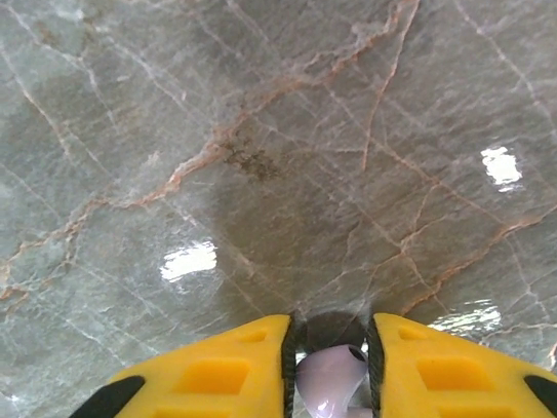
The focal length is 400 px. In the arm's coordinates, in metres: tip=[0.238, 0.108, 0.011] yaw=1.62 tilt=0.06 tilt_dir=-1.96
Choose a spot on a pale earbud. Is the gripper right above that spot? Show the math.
Pale earbud: pixel (329, 384)
Going straight down, the gripper lands at: (333, 331)
Gap right in the image ≈ 0.000 m
Gap up in the image ≈ -0.007 m
Image right, in the arm's axes = (cos(yaw), sin(yaw)) = (cos(1.62), sin(1.62)) = (-0.049, 0.999)
Image up, in the arm's axes = (-sin(yaw), cos(yaw)) = (-0.999, -0.049)
Move = gap right × image right + gap up × image up = 0.000 × (-0.049, 0.999) + (-0.007) × (-0.999, -0.049) = (0.007, 0.000) m
Target = tip + move = (0.238, 0.108) + (0.007, 0.000) = (0.245, 0.108) m
Distance to move = √(0.007² + 0.000²) = 0.007 m
Lined up (within 0.02 m)? 0.007 < 0.02, so yes
